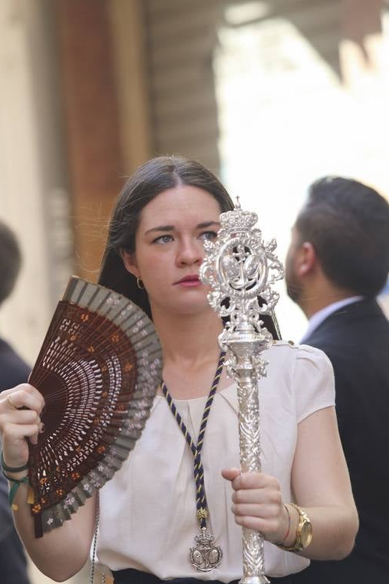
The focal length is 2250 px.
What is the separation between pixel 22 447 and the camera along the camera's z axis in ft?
15.3

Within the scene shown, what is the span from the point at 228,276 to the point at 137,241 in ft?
2.96

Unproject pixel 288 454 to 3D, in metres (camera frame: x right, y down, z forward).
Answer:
(0.20, 0.35, 4.89)

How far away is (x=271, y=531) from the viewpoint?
4.25 metres

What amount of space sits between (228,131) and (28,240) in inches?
71.0

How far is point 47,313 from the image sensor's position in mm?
16622

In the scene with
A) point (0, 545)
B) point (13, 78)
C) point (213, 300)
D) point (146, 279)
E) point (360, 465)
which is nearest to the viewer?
point (213, 300)

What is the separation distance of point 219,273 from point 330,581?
5.69 feet

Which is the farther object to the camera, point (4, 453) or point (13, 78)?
point (13, 78)

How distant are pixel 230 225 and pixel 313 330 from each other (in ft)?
7.87

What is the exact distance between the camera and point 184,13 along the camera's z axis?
17.3 metres

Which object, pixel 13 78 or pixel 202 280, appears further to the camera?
pixel 13 78

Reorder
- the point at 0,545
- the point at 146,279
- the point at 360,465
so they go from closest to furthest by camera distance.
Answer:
the point at 146,279 → the point at 360,465 → the point at 0,545

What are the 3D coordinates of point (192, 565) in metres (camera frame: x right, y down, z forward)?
(0.00, 0.59, 4.87)

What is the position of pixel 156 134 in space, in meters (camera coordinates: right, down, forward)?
(-0.30, -1.25, 17.81)

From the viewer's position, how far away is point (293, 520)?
4.40 m

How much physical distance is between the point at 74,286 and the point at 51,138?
1237 cm

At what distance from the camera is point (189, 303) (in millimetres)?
5082

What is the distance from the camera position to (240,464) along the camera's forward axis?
15.2 feet

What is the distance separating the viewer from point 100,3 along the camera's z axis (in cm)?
1742

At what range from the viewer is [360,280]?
692 cm

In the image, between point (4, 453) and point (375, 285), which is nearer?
point (4, 453)

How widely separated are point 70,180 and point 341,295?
10253 millimetres
